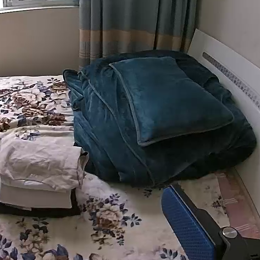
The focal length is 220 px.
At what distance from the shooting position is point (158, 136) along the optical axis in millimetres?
835

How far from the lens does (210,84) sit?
1168mm

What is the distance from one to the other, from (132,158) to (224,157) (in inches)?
18.69

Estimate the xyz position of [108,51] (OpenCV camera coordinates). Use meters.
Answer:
(-0.151, -0.615, 1.633)

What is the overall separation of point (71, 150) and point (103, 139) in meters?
0.211

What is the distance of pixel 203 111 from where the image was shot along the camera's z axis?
0.873 metres

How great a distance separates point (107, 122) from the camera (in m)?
1.026

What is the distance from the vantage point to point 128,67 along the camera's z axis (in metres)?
1.245

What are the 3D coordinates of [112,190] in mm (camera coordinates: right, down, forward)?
(-68, 261, 923)

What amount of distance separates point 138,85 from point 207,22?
0.873 metres

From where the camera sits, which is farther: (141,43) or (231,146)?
(141,43)

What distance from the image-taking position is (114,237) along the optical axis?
2.485 ft

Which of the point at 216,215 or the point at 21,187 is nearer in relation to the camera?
the point at 21,187

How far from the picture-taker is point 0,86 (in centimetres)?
139.3

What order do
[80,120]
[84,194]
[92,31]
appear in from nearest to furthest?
[84,194] < [80,120] < [92,31]

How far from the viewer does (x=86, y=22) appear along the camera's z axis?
57.98 inches

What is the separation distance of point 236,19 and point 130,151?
1052mm

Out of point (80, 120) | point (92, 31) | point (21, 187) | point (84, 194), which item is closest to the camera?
point (21, 187)

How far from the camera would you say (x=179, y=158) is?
2.945 feet

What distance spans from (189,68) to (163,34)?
0.494m

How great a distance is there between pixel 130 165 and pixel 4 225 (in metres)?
0.553

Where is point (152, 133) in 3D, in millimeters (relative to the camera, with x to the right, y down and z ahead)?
(87, 14, 842)

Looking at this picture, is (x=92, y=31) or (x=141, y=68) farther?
(x=92, y=31)
